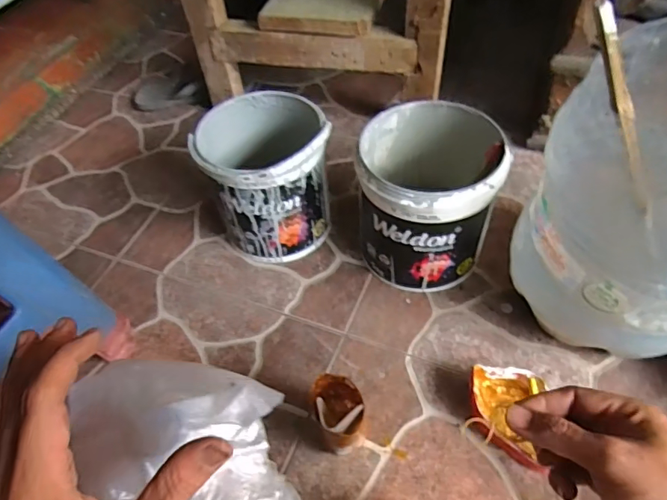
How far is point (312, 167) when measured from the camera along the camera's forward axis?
65.4cm

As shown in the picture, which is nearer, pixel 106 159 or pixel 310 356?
pixel 310 356

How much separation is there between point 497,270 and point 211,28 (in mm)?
651

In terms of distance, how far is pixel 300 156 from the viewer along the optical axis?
24.00 inches

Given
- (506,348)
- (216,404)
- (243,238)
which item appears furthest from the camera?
(243,238)

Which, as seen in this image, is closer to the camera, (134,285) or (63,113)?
(134,285)

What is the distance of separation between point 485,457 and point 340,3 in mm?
727

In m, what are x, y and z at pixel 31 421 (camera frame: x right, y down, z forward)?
(-0.134, 0.076, 0.200)

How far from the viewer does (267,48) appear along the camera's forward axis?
2.902 ft

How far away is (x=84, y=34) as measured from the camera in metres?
1.196

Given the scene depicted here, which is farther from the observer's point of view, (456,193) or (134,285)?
(134,285)

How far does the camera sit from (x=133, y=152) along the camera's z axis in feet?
3.197

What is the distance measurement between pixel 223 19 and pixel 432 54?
378 millimetres

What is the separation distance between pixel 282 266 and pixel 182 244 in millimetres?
186

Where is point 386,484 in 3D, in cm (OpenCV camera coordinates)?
(6.0, 26.9, 52.7)

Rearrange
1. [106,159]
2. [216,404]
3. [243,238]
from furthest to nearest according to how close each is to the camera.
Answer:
1. [106,159]
2. [243,238]
3. [216,404]

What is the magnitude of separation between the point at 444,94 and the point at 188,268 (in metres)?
0.616

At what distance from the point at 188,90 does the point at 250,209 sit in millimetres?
504

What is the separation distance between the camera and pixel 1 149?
39.16 inches

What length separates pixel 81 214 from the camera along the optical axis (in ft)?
2.819

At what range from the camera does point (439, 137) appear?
0.703m

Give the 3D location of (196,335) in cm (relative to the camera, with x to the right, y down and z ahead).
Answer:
(-19.9, 12.5, 67.2)

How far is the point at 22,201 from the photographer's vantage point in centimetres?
90.6
